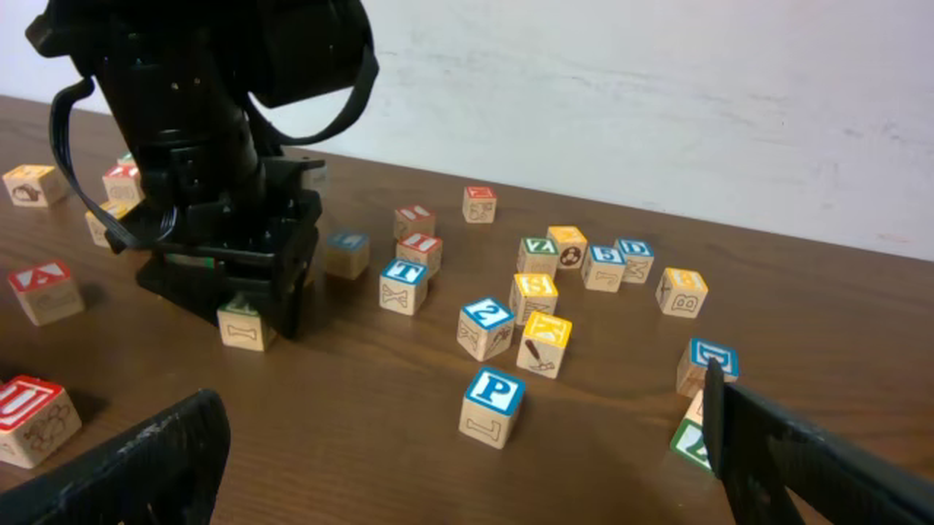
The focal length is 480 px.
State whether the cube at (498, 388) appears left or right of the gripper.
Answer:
For the cube at (498, 388), it's right.
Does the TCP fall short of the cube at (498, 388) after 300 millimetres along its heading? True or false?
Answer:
false
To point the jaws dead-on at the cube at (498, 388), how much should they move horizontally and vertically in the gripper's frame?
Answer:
Go 20 millimetres to the right and 113 millimetres down.
